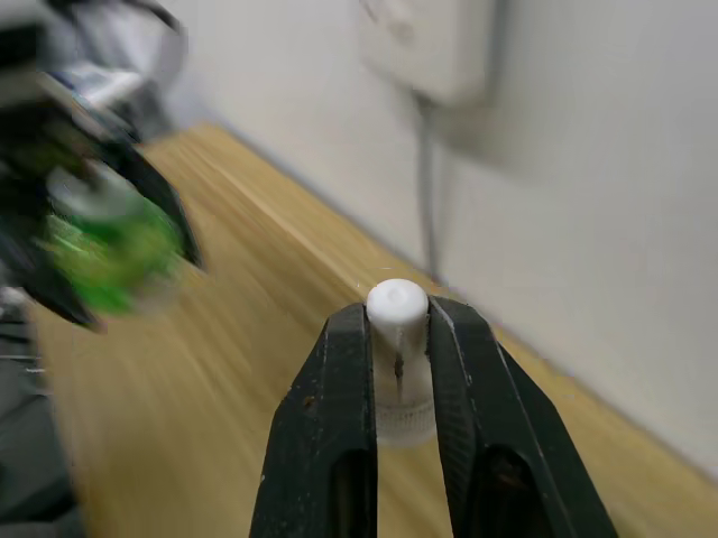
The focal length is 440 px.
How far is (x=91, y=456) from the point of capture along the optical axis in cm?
28.6

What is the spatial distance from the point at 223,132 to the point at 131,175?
45.3cm

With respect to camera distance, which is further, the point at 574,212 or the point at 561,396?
the point at 561,396

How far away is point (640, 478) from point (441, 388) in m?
0.251

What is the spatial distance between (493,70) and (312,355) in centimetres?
19.9

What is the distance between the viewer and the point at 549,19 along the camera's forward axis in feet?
0.615

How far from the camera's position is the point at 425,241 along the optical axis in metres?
0.367

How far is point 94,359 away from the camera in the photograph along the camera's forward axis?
0.342 metres

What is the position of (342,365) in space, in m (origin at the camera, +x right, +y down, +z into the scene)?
(-0.002, 0.016, 0.073)

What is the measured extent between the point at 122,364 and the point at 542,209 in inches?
12.44

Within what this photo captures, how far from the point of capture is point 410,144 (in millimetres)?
312

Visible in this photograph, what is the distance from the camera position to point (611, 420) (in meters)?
0.277

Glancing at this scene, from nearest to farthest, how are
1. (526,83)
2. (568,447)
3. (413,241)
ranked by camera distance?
(568,447), (526,83), (413,241)

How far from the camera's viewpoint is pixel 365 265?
0.386 meters

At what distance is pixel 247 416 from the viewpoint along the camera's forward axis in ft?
0.970

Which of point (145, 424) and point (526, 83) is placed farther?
point (145, 424)

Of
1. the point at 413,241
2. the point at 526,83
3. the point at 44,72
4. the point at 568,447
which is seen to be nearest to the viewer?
the point at 568,447

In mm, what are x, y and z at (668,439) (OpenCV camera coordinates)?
(187, 103, 259)

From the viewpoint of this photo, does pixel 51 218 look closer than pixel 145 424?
Yes

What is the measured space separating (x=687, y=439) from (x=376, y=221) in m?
0.283

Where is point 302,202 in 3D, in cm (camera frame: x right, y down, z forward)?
(-5.7, -6.9, 46.3)

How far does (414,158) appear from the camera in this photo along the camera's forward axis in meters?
0.318

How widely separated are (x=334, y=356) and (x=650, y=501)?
0.869 ft
